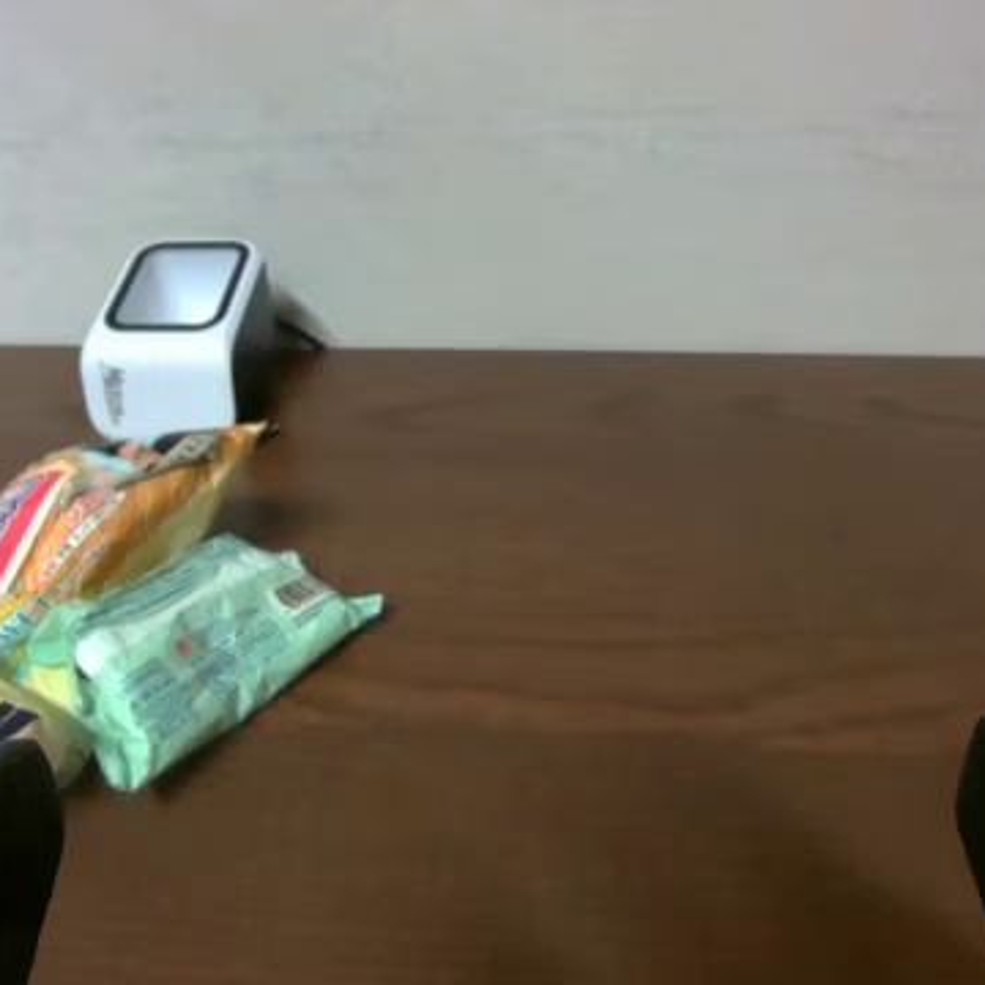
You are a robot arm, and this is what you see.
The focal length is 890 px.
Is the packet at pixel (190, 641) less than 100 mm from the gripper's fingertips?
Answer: Nope.
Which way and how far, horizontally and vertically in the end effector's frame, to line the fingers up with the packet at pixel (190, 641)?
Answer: Left 107 mm / down 108 mm.
